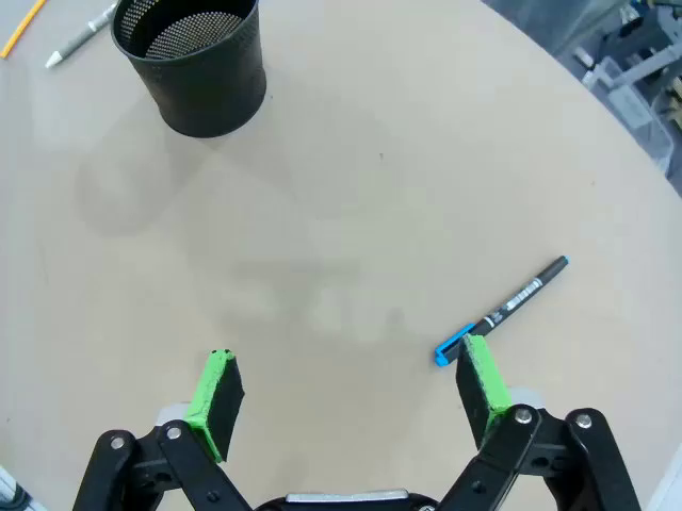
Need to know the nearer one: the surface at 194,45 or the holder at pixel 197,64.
the holder at pixel 197,64

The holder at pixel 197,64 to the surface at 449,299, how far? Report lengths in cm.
21.1 centimeters

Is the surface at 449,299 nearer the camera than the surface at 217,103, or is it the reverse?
the surface at 217,103

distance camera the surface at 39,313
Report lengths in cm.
21.5 centimeters

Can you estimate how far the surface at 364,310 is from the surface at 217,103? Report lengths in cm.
15.8 centimeters

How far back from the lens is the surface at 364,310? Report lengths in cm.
24.9 centimeters

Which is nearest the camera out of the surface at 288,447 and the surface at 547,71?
the surface at 288,447

